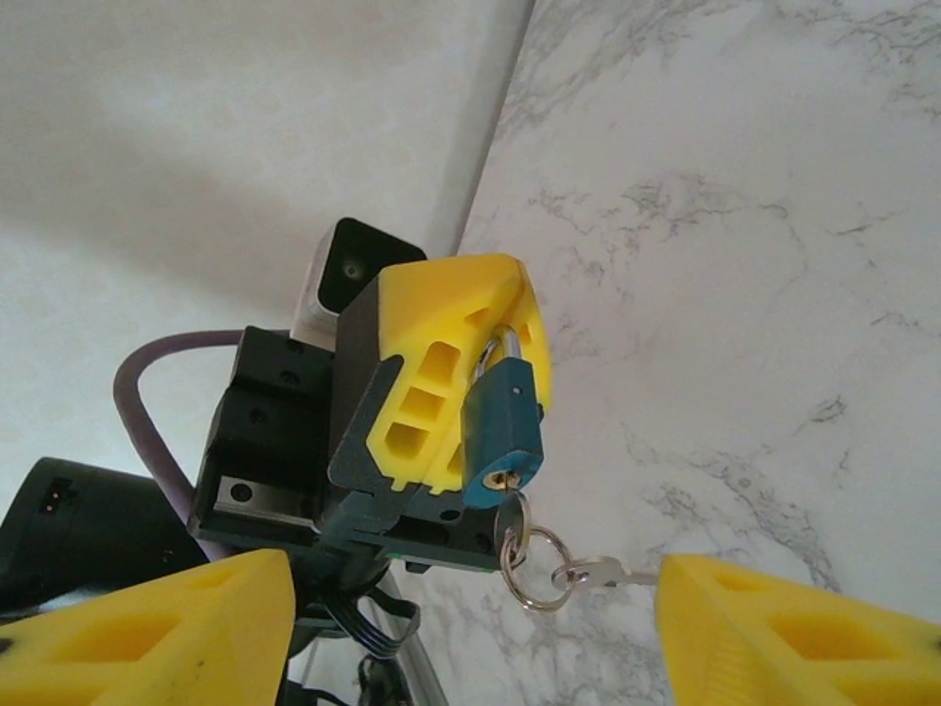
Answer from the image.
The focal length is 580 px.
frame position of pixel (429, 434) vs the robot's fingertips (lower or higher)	higher
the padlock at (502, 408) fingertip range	4 centimetres
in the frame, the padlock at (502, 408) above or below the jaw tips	above
